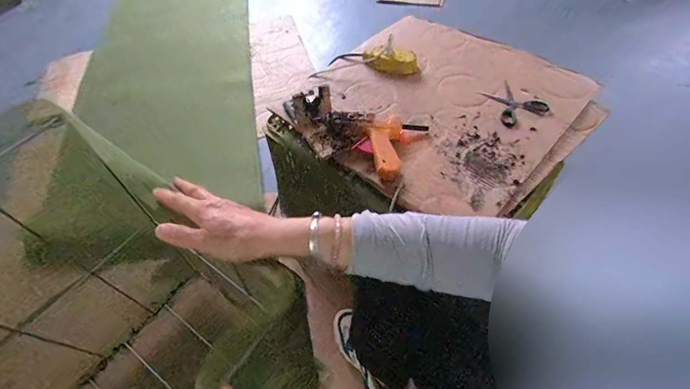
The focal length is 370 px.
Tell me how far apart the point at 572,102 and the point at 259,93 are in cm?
103.4

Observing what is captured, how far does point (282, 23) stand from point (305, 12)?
4.78 inches

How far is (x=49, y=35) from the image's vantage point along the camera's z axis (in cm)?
211.4

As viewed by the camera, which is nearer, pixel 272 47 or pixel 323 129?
pixel 323 129

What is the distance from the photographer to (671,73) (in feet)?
3.48

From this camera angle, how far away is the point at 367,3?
1844mm

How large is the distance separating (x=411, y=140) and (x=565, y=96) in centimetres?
36.5

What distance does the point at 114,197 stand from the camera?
3.699 feet

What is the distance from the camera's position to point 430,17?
1.87m

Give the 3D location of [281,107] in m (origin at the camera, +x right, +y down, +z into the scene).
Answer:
(-0.147, -0.200, 0.848)

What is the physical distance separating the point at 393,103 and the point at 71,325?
856 millimetres

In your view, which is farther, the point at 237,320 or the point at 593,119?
the point at 237,320

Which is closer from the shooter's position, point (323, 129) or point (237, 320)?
point (323, 129)

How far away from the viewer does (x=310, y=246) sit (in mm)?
349

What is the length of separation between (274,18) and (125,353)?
1.50m

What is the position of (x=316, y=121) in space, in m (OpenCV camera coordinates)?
(-0.058, -0.152, 0.772)

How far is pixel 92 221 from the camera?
1.03 meters

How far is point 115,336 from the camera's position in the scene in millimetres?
836

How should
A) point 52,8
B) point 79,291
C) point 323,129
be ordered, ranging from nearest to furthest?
point 323,129, point 79,291, point 52,8

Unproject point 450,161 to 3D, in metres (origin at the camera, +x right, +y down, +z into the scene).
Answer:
(0.207, -0.064, 0.722)

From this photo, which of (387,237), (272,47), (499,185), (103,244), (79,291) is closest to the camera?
(387,237)

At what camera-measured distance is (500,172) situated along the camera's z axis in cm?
69.6

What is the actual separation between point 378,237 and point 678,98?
133.4cm
